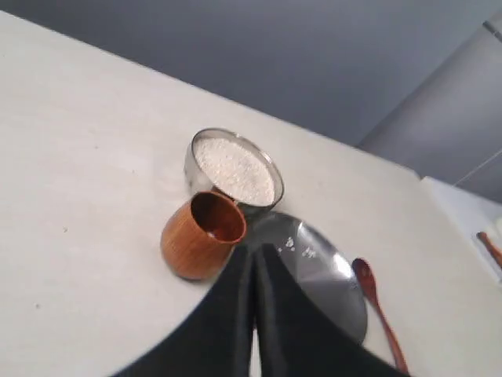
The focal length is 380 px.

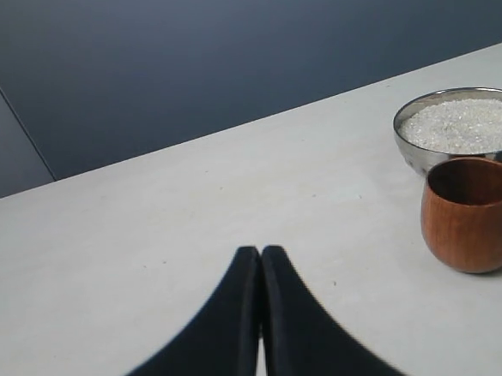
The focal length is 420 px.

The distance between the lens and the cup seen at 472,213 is 31 centimeters.
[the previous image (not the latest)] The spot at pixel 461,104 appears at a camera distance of 124 centimeters.
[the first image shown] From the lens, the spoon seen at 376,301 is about 56 centimeters away.
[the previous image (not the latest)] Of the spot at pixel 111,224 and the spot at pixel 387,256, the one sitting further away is the spot at pixel 387,256.
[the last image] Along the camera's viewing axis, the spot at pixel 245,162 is 58 centimeters out.
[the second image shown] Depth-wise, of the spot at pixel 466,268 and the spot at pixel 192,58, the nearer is the spot at pixel 466,268.
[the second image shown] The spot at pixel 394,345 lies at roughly 32 centimeters from the camera.
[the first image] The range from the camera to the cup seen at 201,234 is 36 centimeters.
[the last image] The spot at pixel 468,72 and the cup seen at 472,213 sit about 43 centimeters from each other.
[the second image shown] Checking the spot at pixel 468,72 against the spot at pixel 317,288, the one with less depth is the spot at pixel 317,288.
